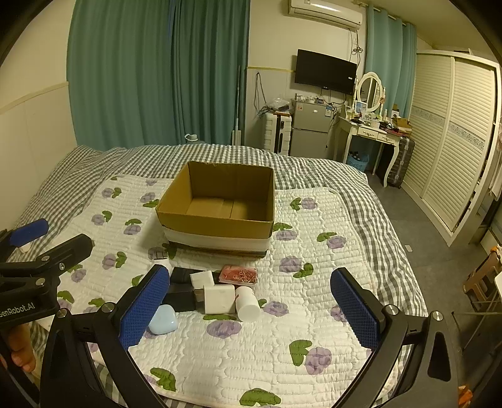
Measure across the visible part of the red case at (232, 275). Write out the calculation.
Actual size ≈ 6.9 cm
Opposite edges: (219, 274), (257, 277)
Size in the image = √((257 - 219)² + (277 - 274)²) = 38 px
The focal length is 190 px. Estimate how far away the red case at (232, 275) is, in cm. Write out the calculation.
Depth = focal length × actual size / size in the image = 190 × 6.9 / 38 = 34.5 cm
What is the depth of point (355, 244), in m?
0.375
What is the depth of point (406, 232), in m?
1.375
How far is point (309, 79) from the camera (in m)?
1.777
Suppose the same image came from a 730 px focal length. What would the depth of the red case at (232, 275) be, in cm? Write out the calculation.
Depth = focal length × actual size / size in the image = 730 × 6.9 / 38 = 132.6 cm
